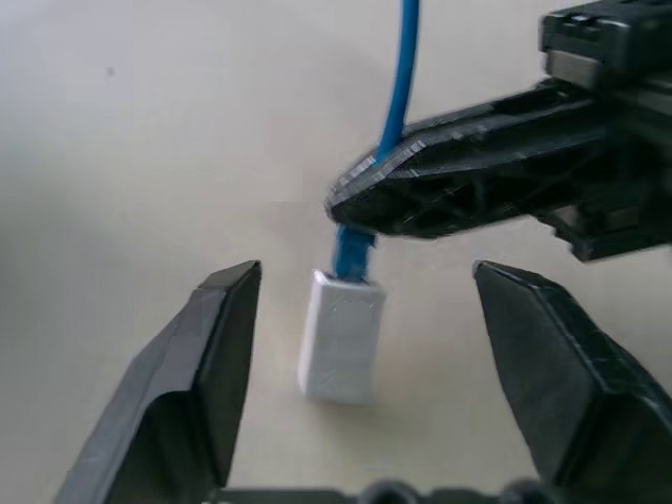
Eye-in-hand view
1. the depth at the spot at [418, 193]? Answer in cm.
About 10.8 centimetres.
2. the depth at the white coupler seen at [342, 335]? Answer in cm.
About 13.5 centimetres.
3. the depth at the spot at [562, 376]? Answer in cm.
About 6.8 centimetres.
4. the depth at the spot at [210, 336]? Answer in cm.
About 6.8 centimetres.
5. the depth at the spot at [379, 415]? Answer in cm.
About 14.0 centimetres.
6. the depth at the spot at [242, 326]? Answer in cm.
About 8.2 centimetres.
